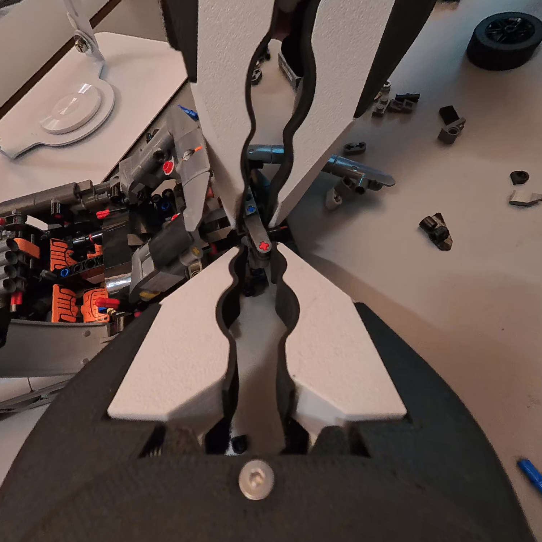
Question: What's the as-the-crow-flies distance from pixel <487, 189> to pixel <64, 113>?
a: 60 cm
b: 104 cm
c: 35 cm
d: 20 cm
Answer: c

Question: What's the as-the-crow-flies distance from pixel <69, 57> to pixel <312, 229>?
a: 10 cm
b: 19 cm
c: 63 cm
d: 34 cm
Answer: d

Question: What's the as-the-crow-flies distance from pixel <380, 13> to pixel <398, 106>?
a: 8 cm
b: 14 cm
c: 23 cm
d: 38 cm
Answer: b

Question: Which one is more in the foreground, pixel <64, 113> or pixel <54, 387>?
a: pixel <64, 113>
b: pixel <54, 387>
Answer: b

Question: Pixel <398, 106> and pixel <487, 189>: which of them is farther from the lens?
a: pixel <398, 106>
b: pixel <487, 189>
Answer: a

Question: Can you tell how far pixel <380, 13> is from the camera?
a: 2 cm
b: 5 cm
c: 10 cm
Answer: c

Question: Estimate the camera's range to pixel <69, 57>.
a: 31 cm
b: 17 cm
c: 9 cm
Answer: a

